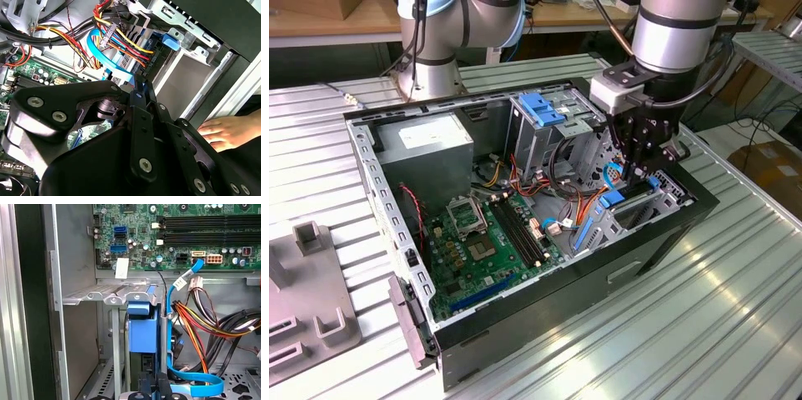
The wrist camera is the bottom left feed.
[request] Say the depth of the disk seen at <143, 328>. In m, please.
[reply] 0.167 m.
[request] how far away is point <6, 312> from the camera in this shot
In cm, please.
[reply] 36.6 cm.
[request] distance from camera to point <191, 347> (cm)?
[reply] 32.3 cm.
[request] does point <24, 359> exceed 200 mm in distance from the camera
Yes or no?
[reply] Yes.
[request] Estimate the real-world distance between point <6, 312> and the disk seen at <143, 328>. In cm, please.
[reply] 29.4 cm.
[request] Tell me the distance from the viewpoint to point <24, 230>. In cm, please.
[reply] 15.1 cm.
